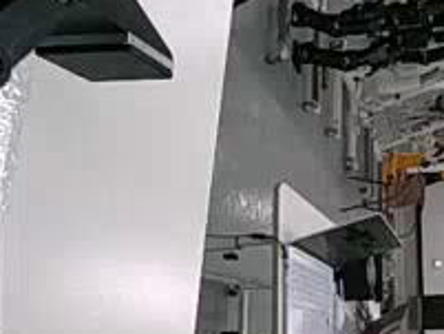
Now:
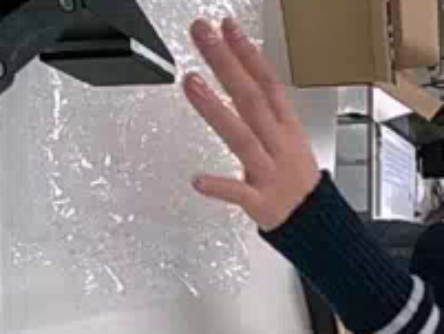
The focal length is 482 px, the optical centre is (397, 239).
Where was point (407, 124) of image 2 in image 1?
[325, 243]
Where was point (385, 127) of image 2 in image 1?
[294, 248]
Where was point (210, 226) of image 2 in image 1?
out of view
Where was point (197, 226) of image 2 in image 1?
out of view
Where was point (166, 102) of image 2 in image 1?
out of view
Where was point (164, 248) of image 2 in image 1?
out of view
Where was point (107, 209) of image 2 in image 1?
out of view
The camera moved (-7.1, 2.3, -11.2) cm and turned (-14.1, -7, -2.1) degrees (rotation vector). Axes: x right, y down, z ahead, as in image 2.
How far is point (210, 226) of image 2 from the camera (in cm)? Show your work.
In image 1: out of view, so can't triangulate
Estimated depth ≈ 40.1 cm
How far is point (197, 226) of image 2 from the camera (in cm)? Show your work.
In image 1: out of view, so can't triangulate
Estimated depth ≈ 38.5 cm
